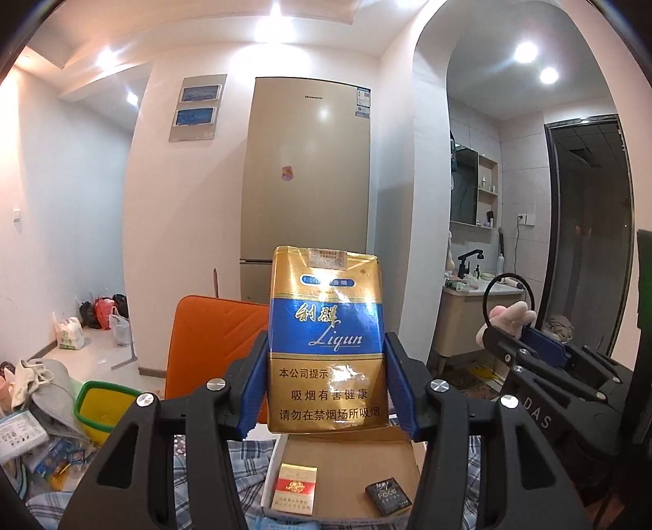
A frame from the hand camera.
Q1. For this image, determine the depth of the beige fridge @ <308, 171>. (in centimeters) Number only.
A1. 92.9

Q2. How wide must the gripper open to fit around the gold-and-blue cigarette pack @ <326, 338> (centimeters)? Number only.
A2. 5.0

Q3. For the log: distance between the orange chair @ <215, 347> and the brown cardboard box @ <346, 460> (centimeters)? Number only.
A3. 43.2

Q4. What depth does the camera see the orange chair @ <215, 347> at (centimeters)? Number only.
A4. 59.1

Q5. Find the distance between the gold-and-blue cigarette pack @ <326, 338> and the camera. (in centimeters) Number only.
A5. 10.3

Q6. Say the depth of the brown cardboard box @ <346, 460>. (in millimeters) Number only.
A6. 327

